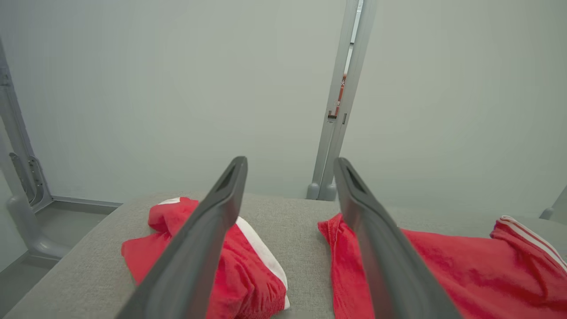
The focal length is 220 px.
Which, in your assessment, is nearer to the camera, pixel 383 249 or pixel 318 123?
pixel 383 249

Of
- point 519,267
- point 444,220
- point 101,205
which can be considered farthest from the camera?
point 101,205

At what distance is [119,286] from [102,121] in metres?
0.621

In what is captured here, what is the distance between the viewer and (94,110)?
65.9cm

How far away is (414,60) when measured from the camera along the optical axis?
0.611 m

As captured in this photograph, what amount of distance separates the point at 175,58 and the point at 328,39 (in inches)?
16.89

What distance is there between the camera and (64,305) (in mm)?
224

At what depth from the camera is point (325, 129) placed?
2.267ft

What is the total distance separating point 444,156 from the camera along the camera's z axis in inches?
28.60

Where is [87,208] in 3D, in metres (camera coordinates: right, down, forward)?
(-0.739, 0.213, 0.790)

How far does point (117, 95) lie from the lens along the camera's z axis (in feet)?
2.110

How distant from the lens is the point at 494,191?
78.6 centimetres

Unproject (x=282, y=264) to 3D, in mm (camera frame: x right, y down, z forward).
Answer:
(-1, 156, 297)

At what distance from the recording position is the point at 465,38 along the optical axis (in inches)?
23.16

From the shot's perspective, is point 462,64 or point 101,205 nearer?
point 462,64

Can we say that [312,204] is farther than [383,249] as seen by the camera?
Yes

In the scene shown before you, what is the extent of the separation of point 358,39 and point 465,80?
35.4 cm

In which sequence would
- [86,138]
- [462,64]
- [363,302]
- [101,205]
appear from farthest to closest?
[101,205], [86,138], [462,64], [363,302]

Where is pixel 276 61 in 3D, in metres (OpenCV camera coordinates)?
(-0.019, -0.255, 0.612)

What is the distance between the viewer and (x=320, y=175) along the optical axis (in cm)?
75.7

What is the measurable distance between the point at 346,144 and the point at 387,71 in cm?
24.4

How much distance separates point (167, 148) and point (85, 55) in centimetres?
34.1

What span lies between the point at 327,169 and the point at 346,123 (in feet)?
0.547
